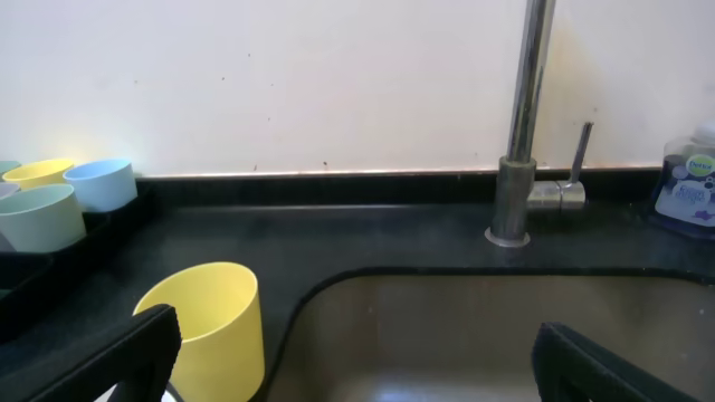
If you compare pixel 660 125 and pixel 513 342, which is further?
pixel 660 125

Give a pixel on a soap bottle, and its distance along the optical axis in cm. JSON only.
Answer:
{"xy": [687, 183], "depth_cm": 43.6}

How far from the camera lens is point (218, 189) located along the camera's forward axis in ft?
1.72

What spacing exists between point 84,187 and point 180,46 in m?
0.22

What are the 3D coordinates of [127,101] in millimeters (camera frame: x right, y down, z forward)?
(-318, -145, 507)

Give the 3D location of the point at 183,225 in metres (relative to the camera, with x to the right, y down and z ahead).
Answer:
(-0.236, 0.028, 0.502)

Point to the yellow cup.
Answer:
(207, 324)

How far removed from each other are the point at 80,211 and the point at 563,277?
1.794ft

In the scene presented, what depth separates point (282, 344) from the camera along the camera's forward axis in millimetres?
301

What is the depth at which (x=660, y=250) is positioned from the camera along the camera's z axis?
0.41 m

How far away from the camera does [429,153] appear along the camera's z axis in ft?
1.68

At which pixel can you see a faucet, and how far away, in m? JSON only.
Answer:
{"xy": [520, 123], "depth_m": 0.387}

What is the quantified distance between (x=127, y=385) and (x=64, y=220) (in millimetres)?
416

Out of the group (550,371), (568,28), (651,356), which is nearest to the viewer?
(550,371)

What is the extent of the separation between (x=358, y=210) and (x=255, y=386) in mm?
292

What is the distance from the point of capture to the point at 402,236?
0.44 meters

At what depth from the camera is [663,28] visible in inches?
17.69

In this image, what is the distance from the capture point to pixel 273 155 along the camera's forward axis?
52.5 centimetres

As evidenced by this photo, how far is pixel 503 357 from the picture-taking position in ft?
1.25

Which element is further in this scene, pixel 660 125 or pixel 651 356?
pixel 660 125
